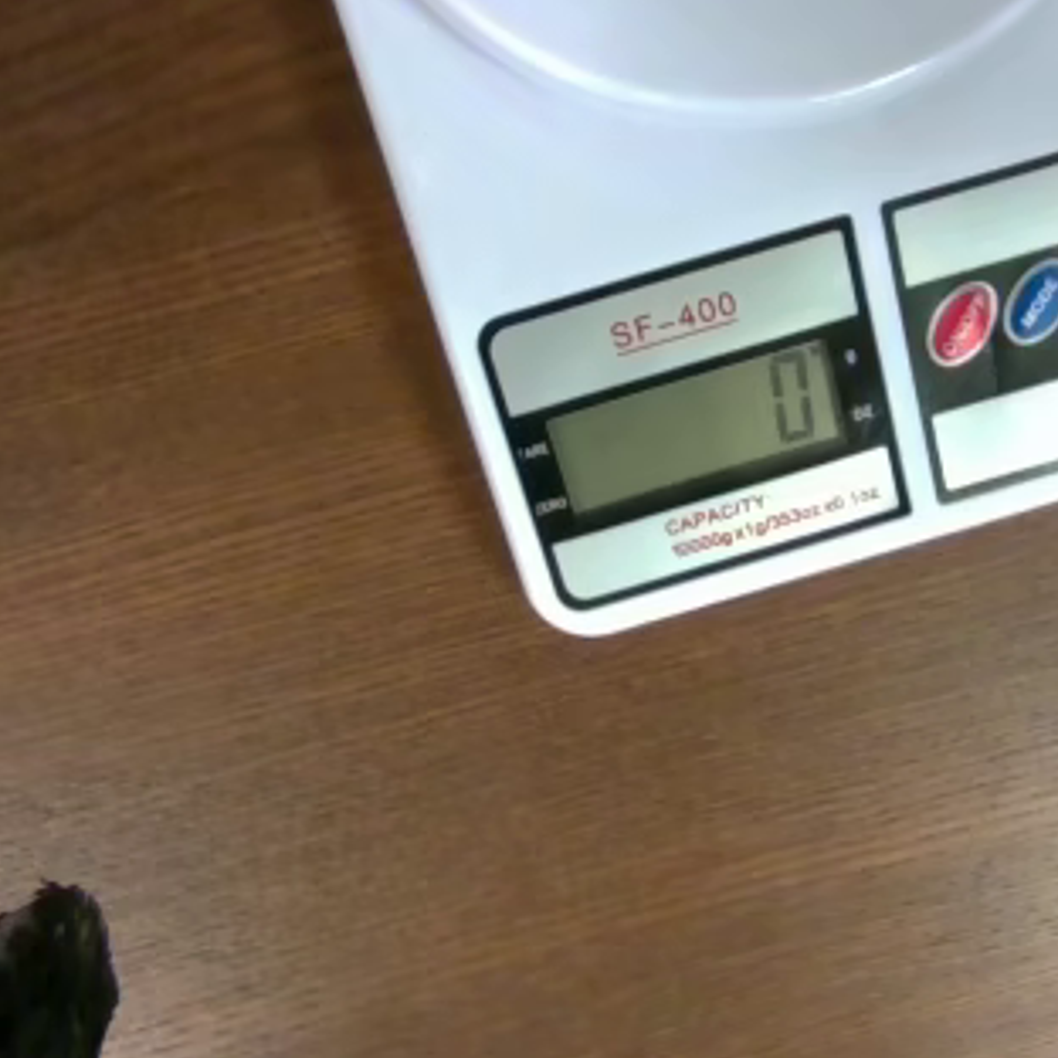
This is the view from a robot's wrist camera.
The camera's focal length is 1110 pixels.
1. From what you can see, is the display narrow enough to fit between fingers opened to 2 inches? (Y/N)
Y.
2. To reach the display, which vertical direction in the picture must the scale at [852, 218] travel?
Down.
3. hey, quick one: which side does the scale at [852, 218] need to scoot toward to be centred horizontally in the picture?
Left.
